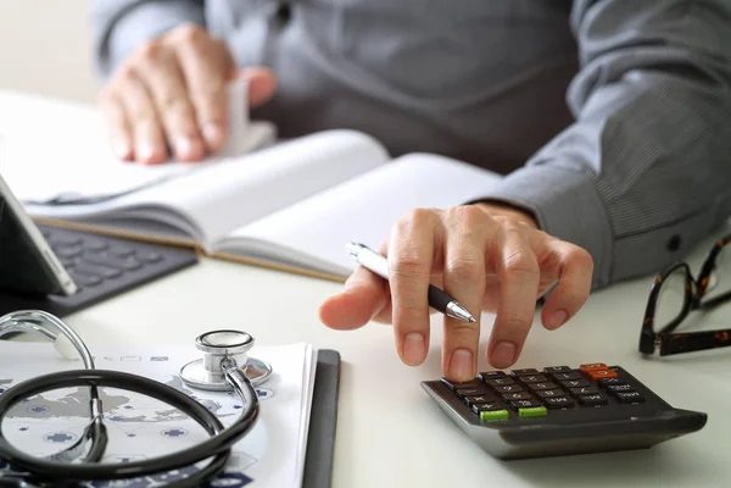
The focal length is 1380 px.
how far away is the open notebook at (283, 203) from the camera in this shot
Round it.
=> about 99 centimeters
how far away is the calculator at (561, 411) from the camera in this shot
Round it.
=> about 64 centimeters
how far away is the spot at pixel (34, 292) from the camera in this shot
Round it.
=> about 80 centimeters
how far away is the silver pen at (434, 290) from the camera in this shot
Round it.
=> about 72 centimeters
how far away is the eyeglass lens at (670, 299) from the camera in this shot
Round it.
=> about 79 centimeters
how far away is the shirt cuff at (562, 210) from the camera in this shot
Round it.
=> about 85 centimeters
